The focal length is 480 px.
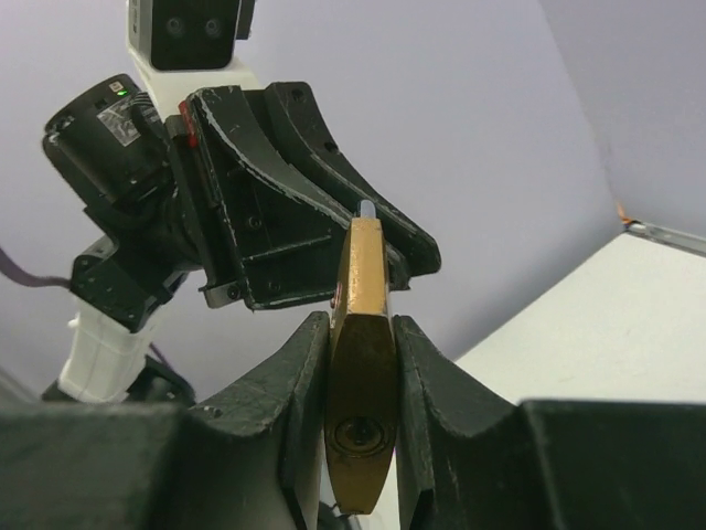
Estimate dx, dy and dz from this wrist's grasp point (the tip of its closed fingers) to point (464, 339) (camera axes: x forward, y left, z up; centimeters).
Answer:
(79.4, -22.0, -12.9)

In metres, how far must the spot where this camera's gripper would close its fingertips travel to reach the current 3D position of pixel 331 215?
0.049

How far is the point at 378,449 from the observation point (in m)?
0.112

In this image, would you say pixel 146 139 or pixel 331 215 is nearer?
pixel 331 215

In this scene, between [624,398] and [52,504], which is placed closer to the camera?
[52,504]

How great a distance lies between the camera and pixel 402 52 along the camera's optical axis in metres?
0.743

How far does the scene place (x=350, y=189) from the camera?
199mm

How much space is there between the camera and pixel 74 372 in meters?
0.438

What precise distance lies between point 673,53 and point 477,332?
0.563 m

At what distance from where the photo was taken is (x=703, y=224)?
0.783 meters

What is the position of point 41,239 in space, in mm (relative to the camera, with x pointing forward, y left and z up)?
(684, 439, 36)

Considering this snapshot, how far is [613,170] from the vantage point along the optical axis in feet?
2.950

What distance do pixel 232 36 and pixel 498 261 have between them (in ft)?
2.532

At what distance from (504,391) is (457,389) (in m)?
0.748

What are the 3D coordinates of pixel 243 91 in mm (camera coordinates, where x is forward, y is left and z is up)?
(216, 49, 78)

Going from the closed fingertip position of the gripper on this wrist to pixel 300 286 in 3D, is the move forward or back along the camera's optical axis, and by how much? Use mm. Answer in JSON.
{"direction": "forward", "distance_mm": 58}

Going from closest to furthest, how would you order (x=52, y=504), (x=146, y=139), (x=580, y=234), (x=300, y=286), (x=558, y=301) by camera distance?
(x=52, y=504), (x=300, y=286), (x=146, y=139), (x=558, y=301), (x=580, y=234)

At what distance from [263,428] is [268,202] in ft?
0.512

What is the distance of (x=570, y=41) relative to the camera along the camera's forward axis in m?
0.783

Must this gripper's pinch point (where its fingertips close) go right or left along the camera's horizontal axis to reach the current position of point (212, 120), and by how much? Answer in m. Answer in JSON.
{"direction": "left", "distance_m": 0.060}

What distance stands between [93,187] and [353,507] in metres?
0.244

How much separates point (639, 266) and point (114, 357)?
825 mm

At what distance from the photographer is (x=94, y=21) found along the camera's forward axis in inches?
24.64

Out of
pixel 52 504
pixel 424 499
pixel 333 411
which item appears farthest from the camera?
pixel 333 411

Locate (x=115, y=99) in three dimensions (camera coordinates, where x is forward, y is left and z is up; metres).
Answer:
(0.260, 0.128, 0.089)

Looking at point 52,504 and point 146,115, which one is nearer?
point 52,504

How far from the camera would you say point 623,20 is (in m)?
0.666
